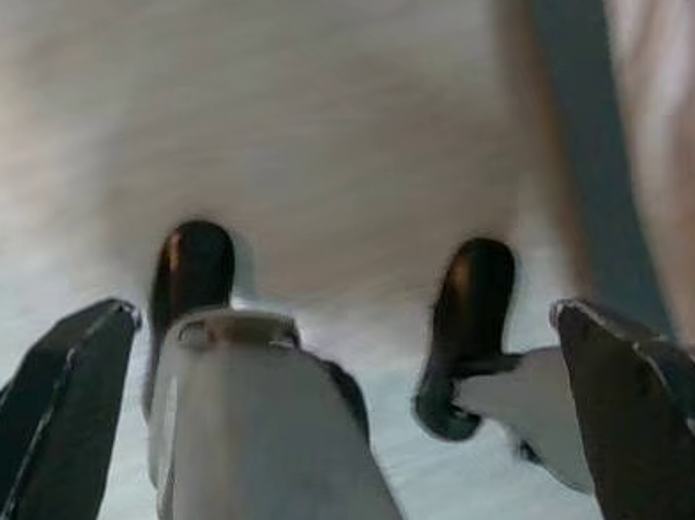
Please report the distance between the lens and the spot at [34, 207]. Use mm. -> 586 millimetres
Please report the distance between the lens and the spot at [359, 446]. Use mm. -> 233 millimetres
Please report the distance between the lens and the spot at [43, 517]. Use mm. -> 75 millimetres
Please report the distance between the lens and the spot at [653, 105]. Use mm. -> 445 millimetres
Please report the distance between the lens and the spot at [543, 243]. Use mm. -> 689 millimetres
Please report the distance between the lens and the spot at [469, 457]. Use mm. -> 688 millimetres
